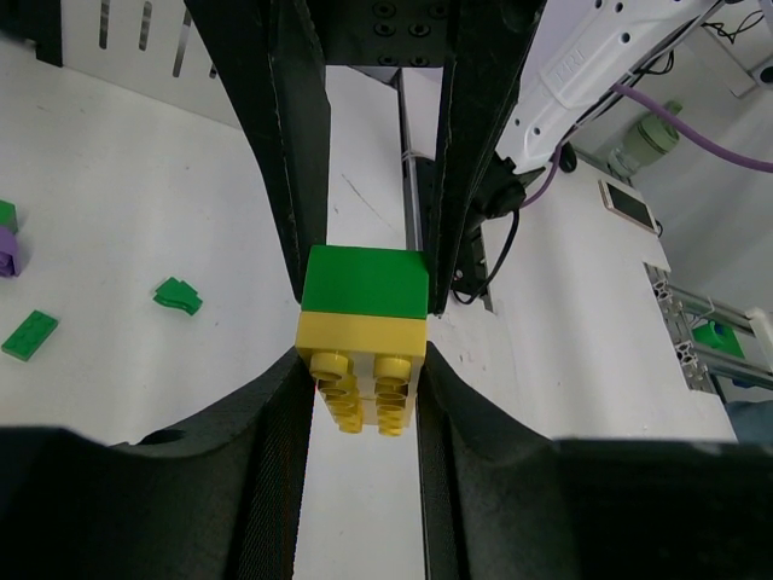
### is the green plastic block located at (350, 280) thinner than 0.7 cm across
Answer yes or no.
No

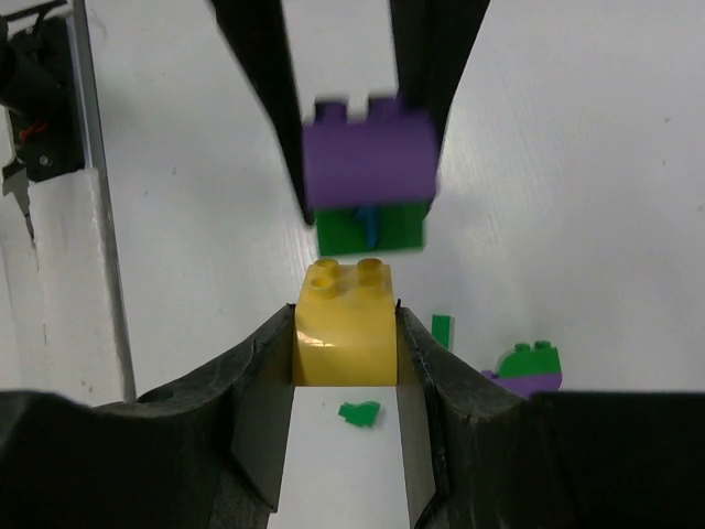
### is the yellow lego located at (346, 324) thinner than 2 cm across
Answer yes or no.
No

